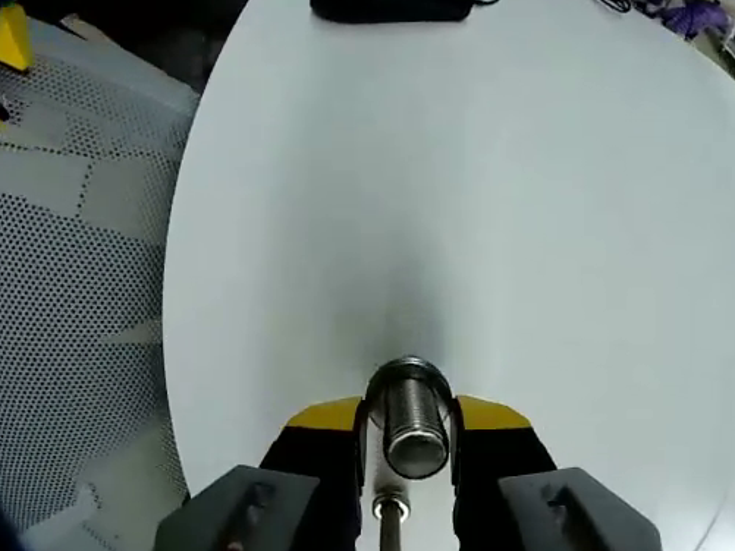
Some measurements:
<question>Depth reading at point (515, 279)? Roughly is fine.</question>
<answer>Roughly 137 millimetres from the viewpoint.</answer>
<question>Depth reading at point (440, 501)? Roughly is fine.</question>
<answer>Roughly 134 millimetres from the viewpoint.</answer>
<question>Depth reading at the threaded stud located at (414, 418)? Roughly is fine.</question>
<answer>Roughly 79 millimetres from the viewpoint.</answer>
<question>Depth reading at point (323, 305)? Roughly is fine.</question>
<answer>Roughly 146 millimetres from the viewpoint.</answer>
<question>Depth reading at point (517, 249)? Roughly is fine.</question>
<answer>Roughly 138 millimetres from the viewpoint.</answer>
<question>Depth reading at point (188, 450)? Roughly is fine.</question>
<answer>Roughly 152 millimetres from the viewpoint.</answer>
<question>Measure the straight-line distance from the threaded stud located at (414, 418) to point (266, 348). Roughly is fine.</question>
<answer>approx 94 millimetres</answer>
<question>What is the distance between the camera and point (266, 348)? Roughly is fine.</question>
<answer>I'd estimate 148 millimetres.</answer>
